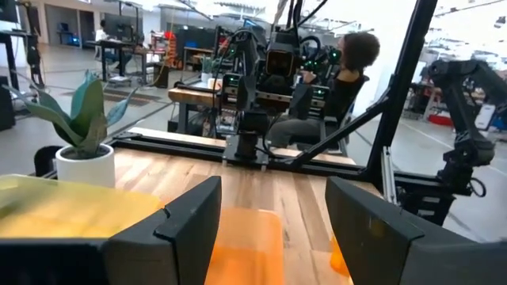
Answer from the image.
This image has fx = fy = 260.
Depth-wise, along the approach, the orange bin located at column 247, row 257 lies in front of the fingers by 23 cm.
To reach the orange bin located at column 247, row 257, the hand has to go left.
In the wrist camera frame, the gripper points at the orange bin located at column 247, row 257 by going down.
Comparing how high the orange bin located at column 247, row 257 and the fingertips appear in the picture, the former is lower.
